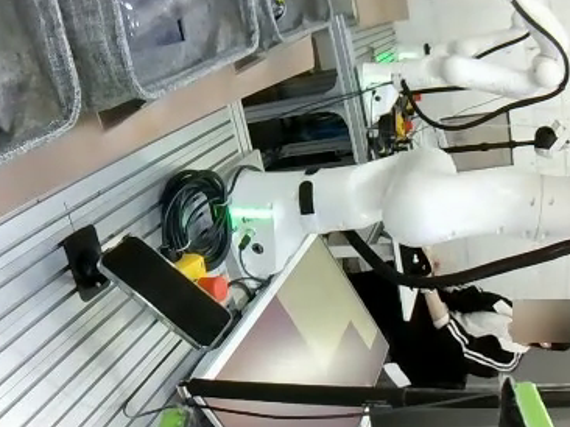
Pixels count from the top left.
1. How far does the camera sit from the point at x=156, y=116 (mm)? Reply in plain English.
It's roughly 600 millimeters from the lens.
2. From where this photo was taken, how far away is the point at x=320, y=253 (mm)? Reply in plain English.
1230 millimeters or so.
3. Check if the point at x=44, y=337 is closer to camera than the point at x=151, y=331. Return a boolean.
True
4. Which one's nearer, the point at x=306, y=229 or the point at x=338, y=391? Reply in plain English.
That's the point at x=338, y=391.
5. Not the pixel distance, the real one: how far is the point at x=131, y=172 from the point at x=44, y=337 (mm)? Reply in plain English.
Estimated: 277 millimeters.
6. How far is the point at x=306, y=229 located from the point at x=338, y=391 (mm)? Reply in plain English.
About 401 millimeters apart.
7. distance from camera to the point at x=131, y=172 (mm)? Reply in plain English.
Around 780 millimeters.
